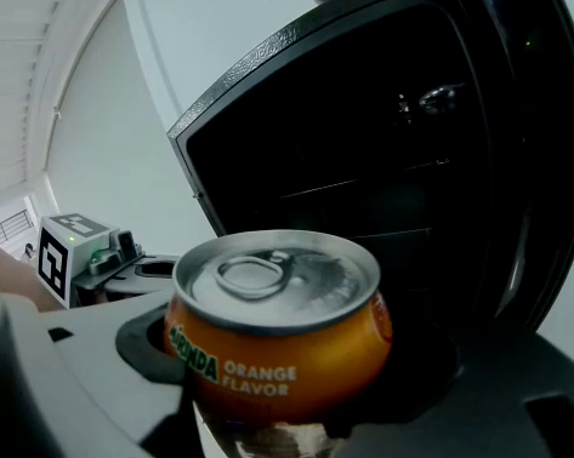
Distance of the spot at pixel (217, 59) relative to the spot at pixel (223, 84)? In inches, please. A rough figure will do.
20 inches.
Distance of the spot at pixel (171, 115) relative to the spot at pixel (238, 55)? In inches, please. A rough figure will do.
15 inches.
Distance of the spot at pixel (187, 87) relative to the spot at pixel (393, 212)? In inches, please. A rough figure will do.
32 inches.
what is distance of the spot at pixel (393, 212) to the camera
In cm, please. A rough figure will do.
43 centimetres.
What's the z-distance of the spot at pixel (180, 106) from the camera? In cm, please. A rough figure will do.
55 centimetres.
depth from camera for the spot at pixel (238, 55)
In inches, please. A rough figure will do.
16 inches.
